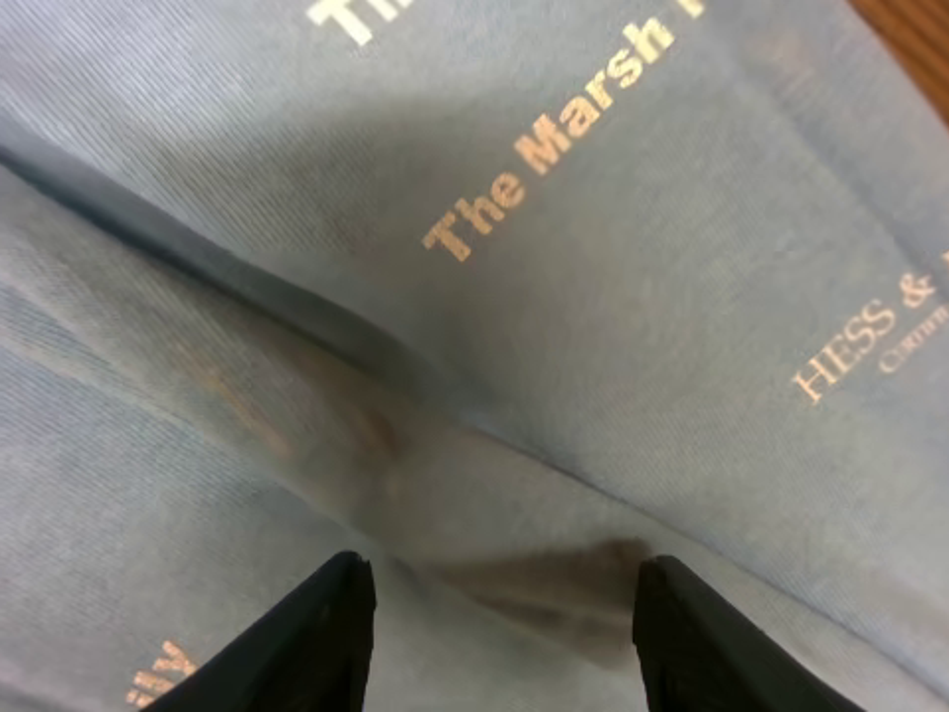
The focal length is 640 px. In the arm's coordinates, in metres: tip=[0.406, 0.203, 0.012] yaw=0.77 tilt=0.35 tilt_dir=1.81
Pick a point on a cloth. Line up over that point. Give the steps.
Cloth: pixel (528, 297)
Spot straight below the gripper: (484, 544)
Error right in the picture ≈ 0.007 m
Error up in the picture ≈ 0.043 m
Picture right, in the arm's axes = (cos(yaw), sin(yaw)) = (cos(0.77), sin(0.77)) = (0.718, 0.696)
Picture up, in the arm's axes = (-sin(yaw), cos(yaw)) = (-0.696, 0.718)
Move = error right × picture right + error up × picture up = 0.007 × (0.718, 0.696) + 0.043 × (-0.696, 0.718) = (-0.025, 0.036) m
Goal = tip + move = (0.406, 0.203) + (-0.025, 0.036) = (0.381, 0.239) m
Distance to move = √((-0.025)² + 0.036²) = 0.044 m
Lined up before moving (within 0.02 m)? 0.044 ≥ 0.02, so no
